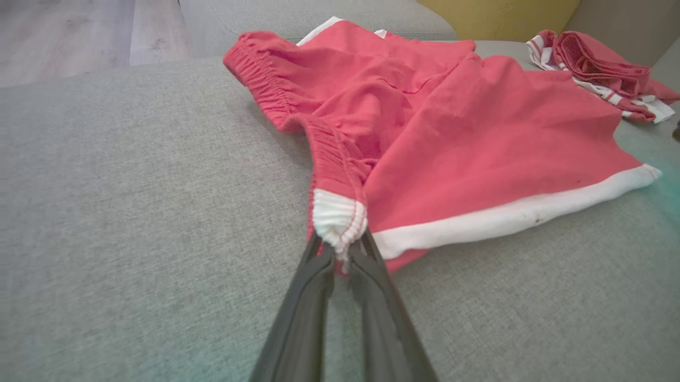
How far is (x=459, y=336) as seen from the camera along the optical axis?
0.111 meters

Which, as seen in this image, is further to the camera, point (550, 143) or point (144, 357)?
point (550, 143)

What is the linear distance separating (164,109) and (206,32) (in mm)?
445

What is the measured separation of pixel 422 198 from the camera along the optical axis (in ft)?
0.462

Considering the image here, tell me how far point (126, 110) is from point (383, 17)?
0.531m

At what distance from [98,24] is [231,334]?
1872 mm

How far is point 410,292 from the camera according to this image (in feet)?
0.388

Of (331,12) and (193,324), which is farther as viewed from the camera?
(331,12)

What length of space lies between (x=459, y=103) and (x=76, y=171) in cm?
23.7

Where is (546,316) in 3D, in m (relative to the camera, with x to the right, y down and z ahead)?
(0.100, 0.055, 0.122)

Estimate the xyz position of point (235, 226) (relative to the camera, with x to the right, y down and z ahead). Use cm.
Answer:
(-5.1, 1.2, 12.7)

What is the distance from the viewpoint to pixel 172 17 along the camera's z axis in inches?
53.75

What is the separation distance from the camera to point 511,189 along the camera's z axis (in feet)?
0.493

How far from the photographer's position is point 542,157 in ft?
0.598

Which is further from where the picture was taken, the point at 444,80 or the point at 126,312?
the point at 444,80

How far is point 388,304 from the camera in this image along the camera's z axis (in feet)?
0.216

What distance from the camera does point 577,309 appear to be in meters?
0.127

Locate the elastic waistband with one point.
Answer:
[339,217]
